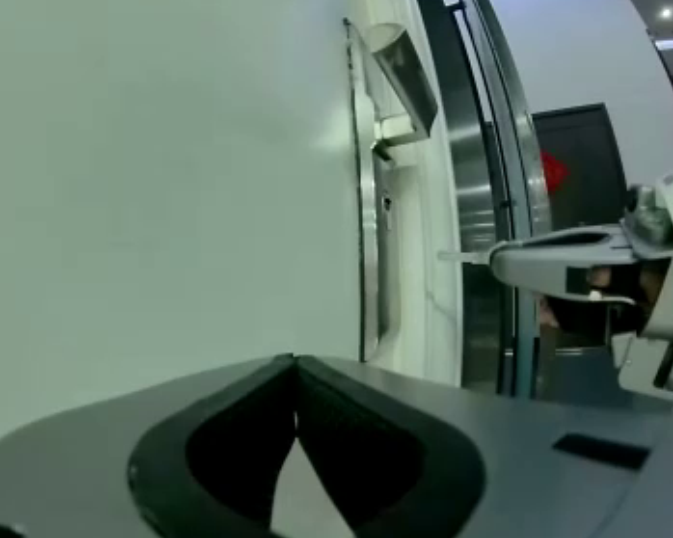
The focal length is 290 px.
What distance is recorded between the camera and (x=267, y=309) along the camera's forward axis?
14.1 cm

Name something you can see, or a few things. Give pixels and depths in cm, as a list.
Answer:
- white door [26,139]: 4.7 cm

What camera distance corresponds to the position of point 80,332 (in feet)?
0.218

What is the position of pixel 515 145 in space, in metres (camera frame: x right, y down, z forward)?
(0.385, -0.240, 0.537)

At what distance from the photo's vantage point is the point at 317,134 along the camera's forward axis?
0.599 ft

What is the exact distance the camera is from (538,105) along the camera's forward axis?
250.0cm

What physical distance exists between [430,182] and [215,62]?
11.13 inches

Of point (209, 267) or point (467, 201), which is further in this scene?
point (467, 201)

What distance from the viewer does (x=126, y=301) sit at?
0.079 meters

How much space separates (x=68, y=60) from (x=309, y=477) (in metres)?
0.236

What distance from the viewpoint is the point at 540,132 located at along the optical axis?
2599 millimetres

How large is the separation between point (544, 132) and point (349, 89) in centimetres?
346.1

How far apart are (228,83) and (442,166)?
311mm

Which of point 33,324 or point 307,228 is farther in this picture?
point 307,228

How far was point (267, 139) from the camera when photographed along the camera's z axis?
139 mm

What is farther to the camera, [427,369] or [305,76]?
[427,369]

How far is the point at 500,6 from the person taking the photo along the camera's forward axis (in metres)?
2.456

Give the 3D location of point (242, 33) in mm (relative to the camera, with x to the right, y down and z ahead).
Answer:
(-48, -124, 117)
